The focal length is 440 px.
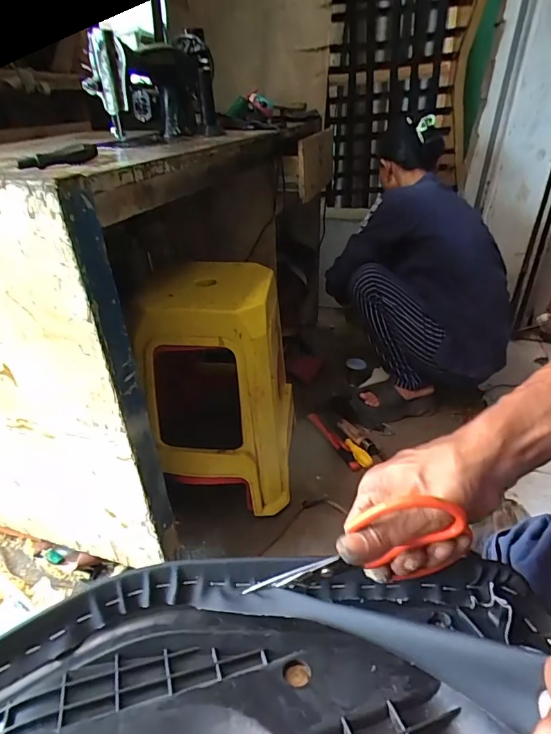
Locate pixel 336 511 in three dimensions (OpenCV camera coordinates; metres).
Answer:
(0.138, 0.325, 0.999)

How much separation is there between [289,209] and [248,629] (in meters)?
1.120

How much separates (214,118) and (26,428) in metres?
0.826

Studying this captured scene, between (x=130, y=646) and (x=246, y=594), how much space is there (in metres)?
0.094

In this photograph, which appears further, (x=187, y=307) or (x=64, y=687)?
(x=187, y=307)

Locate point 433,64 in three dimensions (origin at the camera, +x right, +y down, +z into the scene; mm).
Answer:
(618, -1182, 1737)

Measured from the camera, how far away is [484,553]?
1.469 ft

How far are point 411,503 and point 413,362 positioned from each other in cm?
97.0

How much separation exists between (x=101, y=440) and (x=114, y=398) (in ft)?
0.310

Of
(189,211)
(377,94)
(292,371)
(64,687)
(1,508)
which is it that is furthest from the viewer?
(377,94)

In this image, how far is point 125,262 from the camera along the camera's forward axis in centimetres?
95.0

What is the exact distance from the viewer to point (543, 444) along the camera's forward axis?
1.058ft

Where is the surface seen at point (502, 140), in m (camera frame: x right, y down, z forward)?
(0.789, -0.787, 1.542)

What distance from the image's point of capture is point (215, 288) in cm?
85.8

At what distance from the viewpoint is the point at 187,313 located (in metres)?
0.784

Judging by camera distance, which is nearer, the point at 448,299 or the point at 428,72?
the point at 448,299

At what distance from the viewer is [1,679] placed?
0.320 metres

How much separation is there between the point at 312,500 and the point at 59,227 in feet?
2.540

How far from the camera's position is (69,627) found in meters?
0.338

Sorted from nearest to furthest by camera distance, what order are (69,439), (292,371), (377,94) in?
(69,439), (292,371), (377,94)

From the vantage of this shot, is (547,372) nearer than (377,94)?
Yes

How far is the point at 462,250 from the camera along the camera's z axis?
116.8 centimetres

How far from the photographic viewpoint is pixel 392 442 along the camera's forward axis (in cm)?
114.9
